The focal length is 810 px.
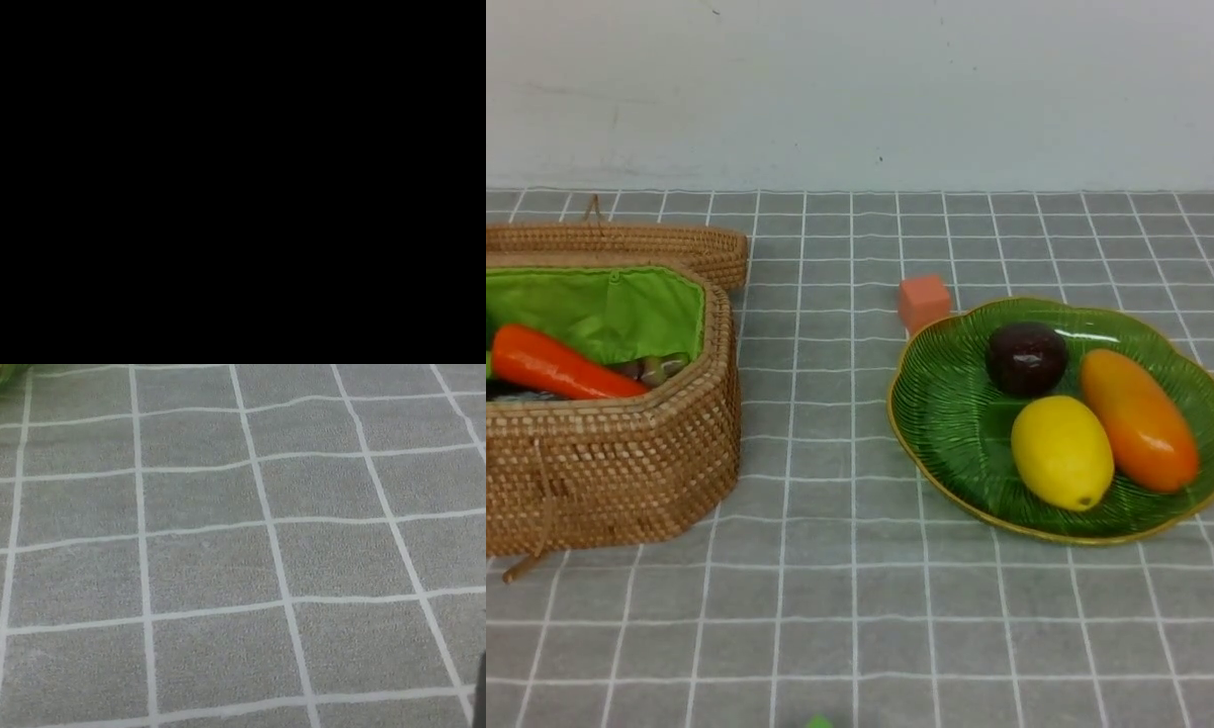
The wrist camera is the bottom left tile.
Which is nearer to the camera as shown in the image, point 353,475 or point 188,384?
point 353,475

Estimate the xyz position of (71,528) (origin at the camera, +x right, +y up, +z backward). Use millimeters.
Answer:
(-64, 7, -303)

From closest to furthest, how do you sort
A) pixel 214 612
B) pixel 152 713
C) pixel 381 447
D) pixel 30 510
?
pixel 152 713, pixel 214 612, pixel 30 510, pixel 381 447

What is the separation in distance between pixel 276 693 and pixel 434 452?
0.14 metres

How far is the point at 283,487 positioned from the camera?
0.32 metres

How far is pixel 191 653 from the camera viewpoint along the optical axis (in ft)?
0.86

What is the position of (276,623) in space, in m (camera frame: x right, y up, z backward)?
(0.011, -0.026, -0.272)

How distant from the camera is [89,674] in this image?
0.840 ft

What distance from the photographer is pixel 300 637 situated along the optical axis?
0.879ft

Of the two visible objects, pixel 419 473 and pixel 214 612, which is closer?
pixel 214 612

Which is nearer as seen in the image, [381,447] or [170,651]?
[170,651]

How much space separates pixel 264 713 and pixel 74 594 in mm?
80

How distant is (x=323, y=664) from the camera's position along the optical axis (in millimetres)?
260

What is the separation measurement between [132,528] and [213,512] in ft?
0.10

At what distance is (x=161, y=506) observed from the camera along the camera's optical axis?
313 mm

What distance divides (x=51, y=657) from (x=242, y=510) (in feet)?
0.31

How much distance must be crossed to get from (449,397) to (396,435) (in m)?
0.04

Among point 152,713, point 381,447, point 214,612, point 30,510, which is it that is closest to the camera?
point 152,713

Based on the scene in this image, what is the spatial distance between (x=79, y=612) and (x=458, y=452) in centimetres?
17.0

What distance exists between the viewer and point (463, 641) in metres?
0.27

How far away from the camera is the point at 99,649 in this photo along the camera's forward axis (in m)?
0.26

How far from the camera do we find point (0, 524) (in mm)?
304

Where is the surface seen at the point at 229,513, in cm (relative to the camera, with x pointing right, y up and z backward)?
(-0.5, 1.3, -31.1)
